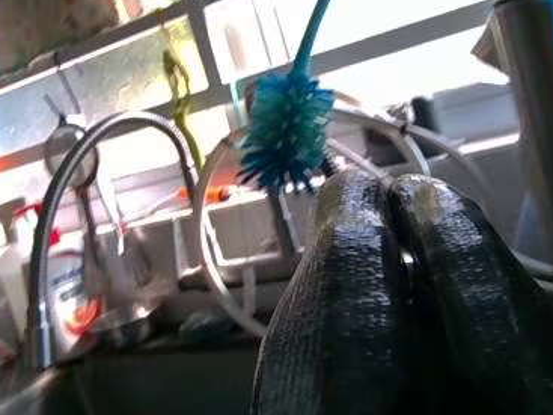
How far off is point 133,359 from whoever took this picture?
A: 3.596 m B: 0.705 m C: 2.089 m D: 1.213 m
B
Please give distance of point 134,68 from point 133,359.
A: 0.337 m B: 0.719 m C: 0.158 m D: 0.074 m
A
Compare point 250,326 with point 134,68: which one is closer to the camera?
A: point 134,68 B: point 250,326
B
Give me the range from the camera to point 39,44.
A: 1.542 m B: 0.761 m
B
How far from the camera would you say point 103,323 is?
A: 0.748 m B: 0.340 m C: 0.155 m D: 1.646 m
A
